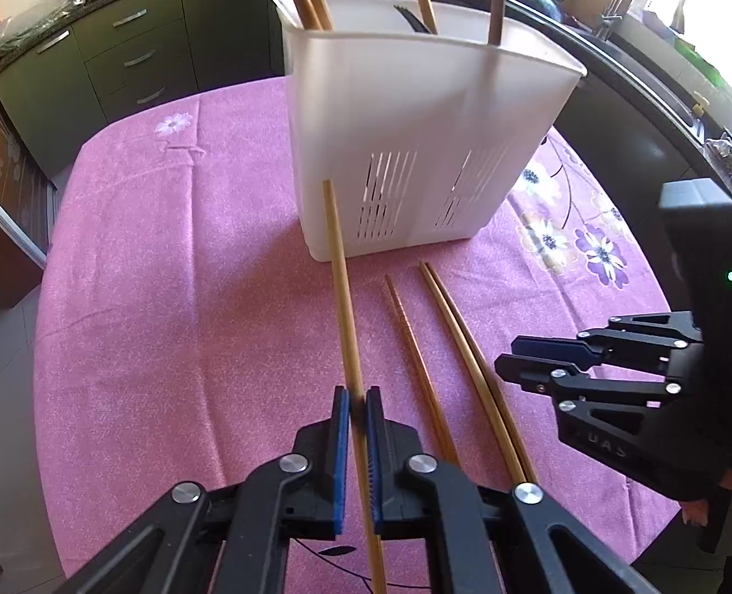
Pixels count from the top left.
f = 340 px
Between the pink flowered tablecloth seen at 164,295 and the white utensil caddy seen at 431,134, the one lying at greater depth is the pink flowered tablecloth.
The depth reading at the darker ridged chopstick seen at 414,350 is 210 millimetres.
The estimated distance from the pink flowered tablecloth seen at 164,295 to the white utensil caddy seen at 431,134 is 195 millimetres.
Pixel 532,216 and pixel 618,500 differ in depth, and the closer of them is pixel 618,500.
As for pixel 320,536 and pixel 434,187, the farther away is pixel 434,187.
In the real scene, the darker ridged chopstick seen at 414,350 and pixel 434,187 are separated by 99 millimetres, point to point.
